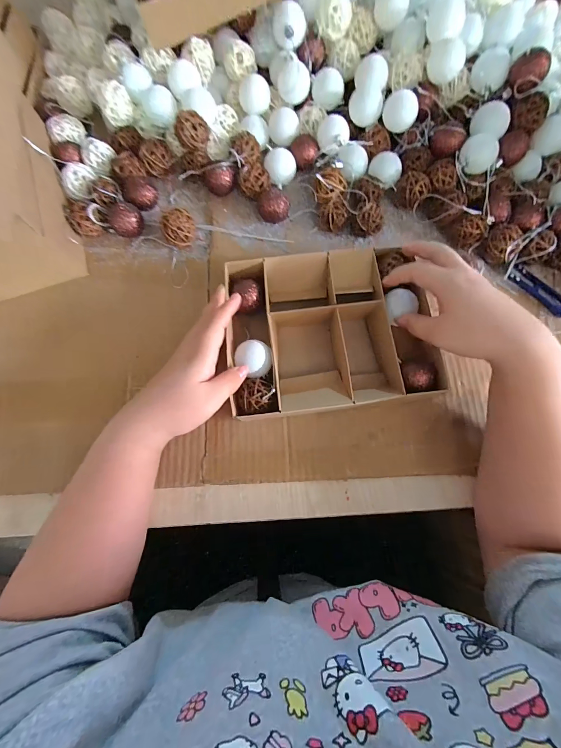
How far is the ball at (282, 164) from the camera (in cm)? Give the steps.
Opposite edges: (280, 147), (280, 187)
Physical size ~ 5.0 cm
Size in pixels = 187 - 147 = 40 px
Focal length ~ 320 px
Depth = focal length * physical size / size in pixels = 320 * 5.0 / 40 = 40.0 cm
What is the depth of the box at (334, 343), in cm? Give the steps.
Opposite edges: (225, 351), (438, 351)
Physical size ~ 22.5 cm
Size in pixels = 438 - 225 = 213 px
Depth = focal length * physical size / size in pixels = 320 * 22.5 / 213 = 33.8 cm
